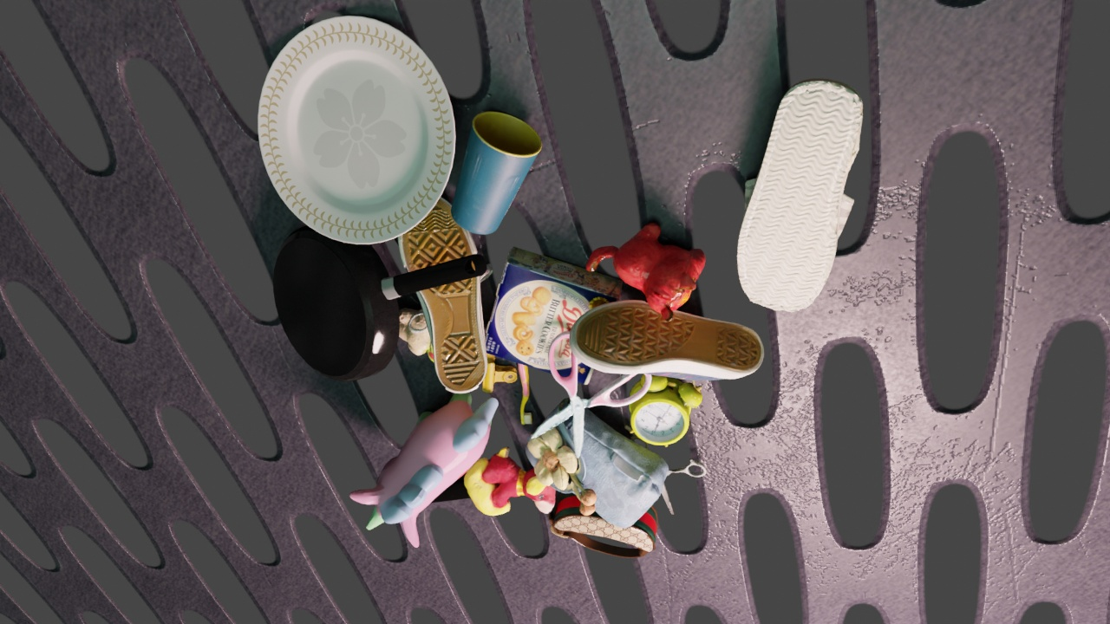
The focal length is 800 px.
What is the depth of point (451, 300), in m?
0.923
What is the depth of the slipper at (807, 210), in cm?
84.5
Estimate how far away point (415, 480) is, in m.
1.022
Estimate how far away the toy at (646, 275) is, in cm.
90.4
